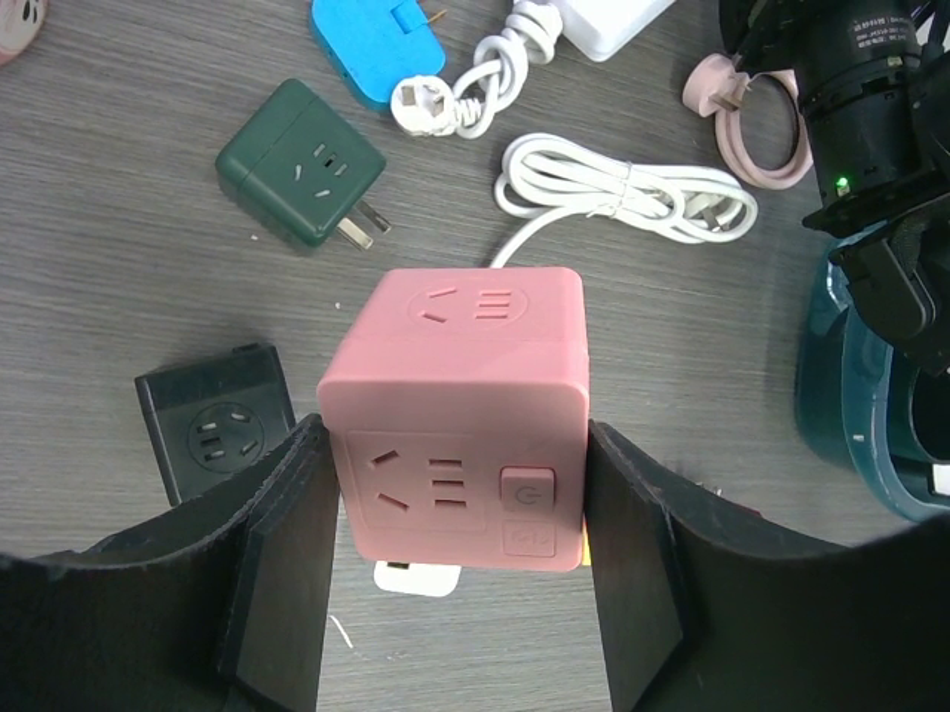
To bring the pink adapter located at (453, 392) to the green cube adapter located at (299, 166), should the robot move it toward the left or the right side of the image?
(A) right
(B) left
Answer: (B) left
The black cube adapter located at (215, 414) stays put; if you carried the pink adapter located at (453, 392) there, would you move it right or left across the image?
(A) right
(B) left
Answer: (B) left
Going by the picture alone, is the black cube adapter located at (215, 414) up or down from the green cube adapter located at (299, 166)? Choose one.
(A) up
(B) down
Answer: (B) down
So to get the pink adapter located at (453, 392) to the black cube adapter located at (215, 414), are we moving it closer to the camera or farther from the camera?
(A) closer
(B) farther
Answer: (B) farther
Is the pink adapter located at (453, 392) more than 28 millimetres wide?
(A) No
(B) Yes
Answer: (B) Yes
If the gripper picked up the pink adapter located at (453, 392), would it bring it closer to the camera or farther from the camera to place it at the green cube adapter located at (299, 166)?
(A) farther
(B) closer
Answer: (A) farther
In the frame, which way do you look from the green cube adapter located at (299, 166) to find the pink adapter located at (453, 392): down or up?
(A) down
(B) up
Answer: (A) down
